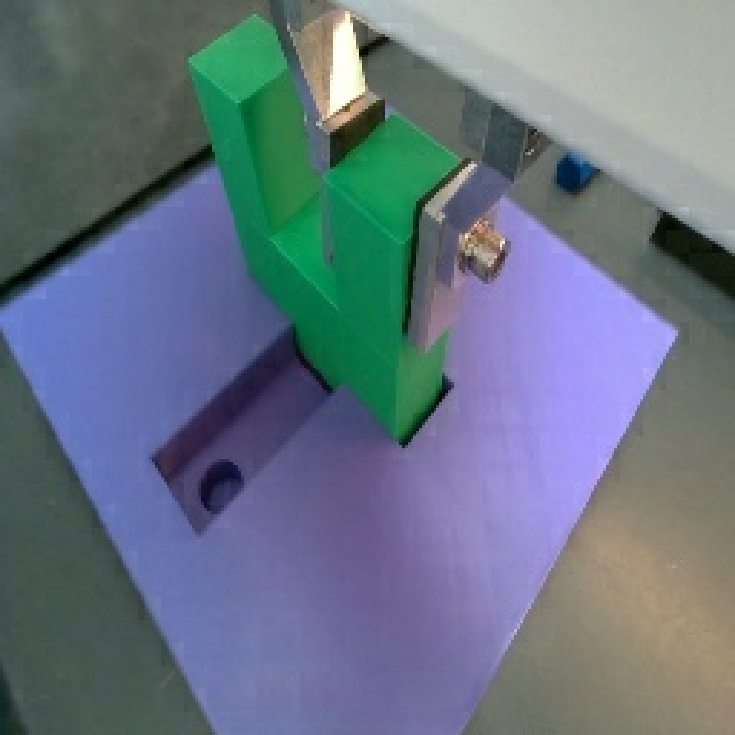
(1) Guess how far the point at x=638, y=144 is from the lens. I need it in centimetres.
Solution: Approx. 6.2 cm.
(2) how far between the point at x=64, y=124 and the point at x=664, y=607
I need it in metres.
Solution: Approx. 0.399 m.
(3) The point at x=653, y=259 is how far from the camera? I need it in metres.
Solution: Approx. 0.315 m.
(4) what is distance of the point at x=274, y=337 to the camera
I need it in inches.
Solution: Approx. 8.1 in.
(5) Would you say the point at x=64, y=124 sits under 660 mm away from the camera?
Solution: Yes.
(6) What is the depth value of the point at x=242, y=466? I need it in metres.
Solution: Approx. 0.198 m.
